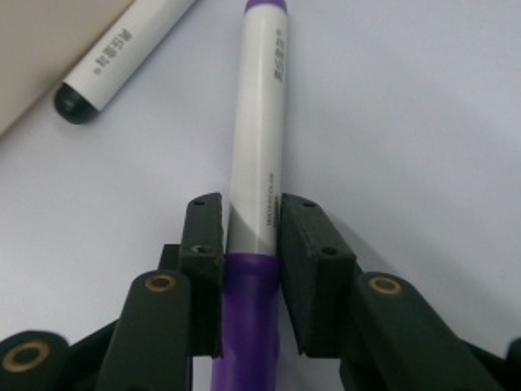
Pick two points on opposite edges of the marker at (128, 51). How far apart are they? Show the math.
True span ~ 1.5 cm
Edges: (106, 32), (141, 62)
Span in the image = sqrt((141 - 106)**2 + (62 - 32)**2) = 46 px
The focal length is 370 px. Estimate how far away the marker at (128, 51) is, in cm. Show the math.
Distance from the camera = focal length * true span / span in the image = 370 * 1.5 / 46 = 12.1 cm
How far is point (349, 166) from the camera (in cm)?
11.6
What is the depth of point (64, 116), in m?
0.123
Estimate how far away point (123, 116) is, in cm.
12.8
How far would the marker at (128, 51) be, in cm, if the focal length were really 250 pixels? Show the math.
Distance from the camera = focal length * true span / span in the image = 250 * 1.5 / 46 = 8.2 cm
